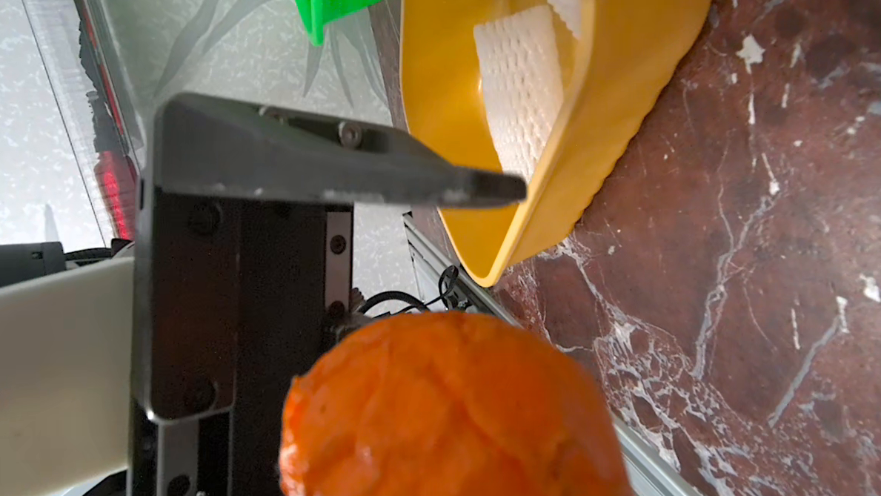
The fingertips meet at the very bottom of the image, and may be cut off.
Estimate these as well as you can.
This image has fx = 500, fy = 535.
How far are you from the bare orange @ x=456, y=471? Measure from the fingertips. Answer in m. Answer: The gap is 0.038 m.
